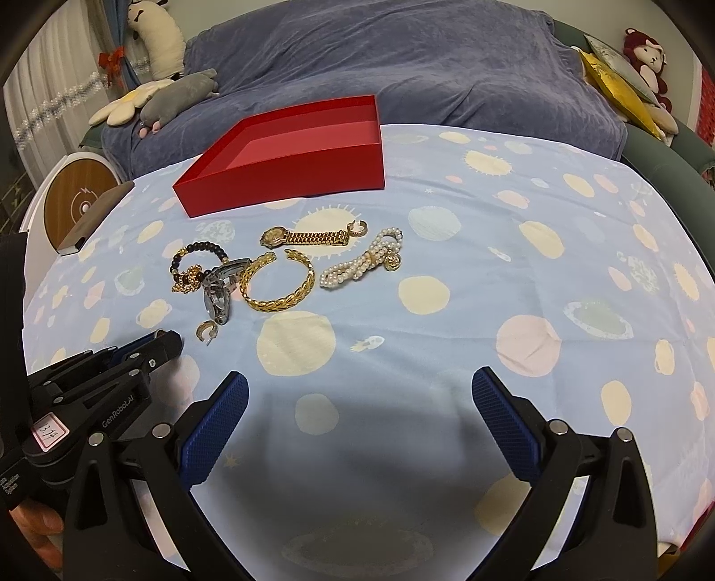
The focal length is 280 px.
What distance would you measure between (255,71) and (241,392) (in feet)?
4.72

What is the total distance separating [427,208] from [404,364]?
0.498 feet

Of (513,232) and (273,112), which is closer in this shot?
(513,232)

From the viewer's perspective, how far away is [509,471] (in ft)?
0.34

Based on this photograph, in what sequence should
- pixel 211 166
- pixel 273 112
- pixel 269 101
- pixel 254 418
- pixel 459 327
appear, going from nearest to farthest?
pixel 254 418
pixel 459 327
pixel 211 166
pixel 273 112
pixel 269 101

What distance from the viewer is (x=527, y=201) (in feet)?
0.79

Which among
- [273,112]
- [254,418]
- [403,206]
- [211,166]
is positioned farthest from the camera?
[273,112]

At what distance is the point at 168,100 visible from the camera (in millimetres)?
777

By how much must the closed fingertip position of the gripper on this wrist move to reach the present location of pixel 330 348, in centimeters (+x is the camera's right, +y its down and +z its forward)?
(-1.7, -0.1, 3.4)

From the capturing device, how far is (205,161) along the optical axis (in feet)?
1.01

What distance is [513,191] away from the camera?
25.3cm

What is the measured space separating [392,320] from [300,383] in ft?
0.23

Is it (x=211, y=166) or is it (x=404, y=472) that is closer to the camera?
(x=404, y=472)

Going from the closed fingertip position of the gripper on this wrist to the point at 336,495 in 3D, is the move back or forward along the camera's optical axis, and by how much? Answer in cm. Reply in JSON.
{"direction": "back", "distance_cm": 1.9}

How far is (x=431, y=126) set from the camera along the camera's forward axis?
0.38 metres

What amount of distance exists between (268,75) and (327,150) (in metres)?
1.18

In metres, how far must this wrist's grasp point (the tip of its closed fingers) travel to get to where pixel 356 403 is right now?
0.03

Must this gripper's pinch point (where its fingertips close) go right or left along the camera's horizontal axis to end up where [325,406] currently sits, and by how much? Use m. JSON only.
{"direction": "left", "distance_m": 0.019}

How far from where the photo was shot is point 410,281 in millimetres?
191

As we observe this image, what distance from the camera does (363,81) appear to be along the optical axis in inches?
27.27

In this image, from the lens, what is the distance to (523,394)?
0.13 m

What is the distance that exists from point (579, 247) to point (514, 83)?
89.8 centimetres

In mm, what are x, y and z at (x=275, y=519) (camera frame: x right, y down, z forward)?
(-43, 119, 102)

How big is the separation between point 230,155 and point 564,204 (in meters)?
0.47

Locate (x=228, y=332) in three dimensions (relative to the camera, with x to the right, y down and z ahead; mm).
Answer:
(-92, 30, 179)

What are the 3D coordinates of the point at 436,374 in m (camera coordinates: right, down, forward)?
(0.045, 0.047, 0.146)

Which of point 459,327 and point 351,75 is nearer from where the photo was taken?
point 459,327
